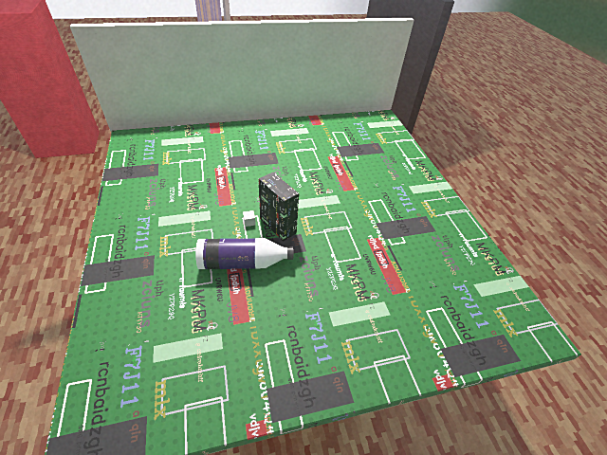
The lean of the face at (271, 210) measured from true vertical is 0 deg.
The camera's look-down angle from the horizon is 47 deg.
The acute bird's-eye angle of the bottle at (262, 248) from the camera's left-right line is 3 deg.
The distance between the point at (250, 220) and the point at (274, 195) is 0.126 m.
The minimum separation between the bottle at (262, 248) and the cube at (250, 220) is 0.080 m.
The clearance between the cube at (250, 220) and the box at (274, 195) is 0.015 m.
